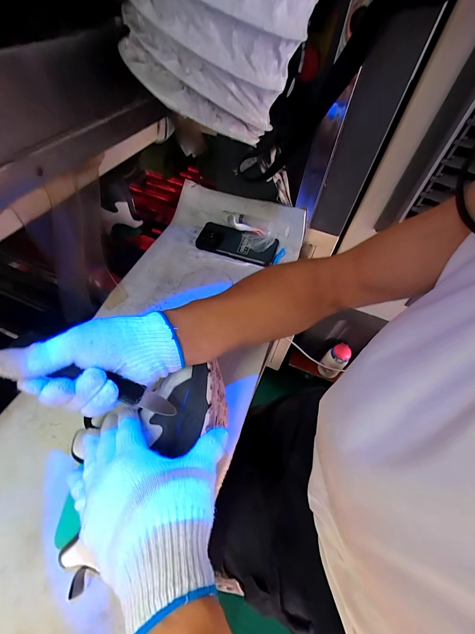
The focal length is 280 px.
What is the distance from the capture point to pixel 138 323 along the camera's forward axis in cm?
28.9

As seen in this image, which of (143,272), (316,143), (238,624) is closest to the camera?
(316,143)

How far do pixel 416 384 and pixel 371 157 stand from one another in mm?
411

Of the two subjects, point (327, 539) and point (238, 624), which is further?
point (238, 624)

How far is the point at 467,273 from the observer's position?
236mm

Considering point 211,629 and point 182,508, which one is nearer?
point 211,629

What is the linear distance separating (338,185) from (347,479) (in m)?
0.48

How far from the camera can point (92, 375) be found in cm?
25.6

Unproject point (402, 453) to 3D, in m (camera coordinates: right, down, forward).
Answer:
(0.139, 0.115, 0.237)

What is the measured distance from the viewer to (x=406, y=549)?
23.7 centimetres

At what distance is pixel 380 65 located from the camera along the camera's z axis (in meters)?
0.37

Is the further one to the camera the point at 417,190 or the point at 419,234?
the point at 417,190

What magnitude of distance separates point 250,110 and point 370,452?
16.19 inches

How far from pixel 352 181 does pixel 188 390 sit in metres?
0.47

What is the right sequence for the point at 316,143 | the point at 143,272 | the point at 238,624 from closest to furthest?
the point at 316,143 → the point at 143,272 → the point at 238,624

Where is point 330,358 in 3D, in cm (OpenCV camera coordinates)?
(35.1, 15.6, 106.3)

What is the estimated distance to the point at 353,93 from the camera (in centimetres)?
39.3

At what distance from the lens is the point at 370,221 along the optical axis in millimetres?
644

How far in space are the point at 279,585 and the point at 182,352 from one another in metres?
0.37

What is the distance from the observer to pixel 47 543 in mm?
303

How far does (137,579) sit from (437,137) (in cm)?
70.2

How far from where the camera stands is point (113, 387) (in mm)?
265

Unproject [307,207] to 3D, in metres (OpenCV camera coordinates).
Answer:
(0.138, -0.217, 0.557)
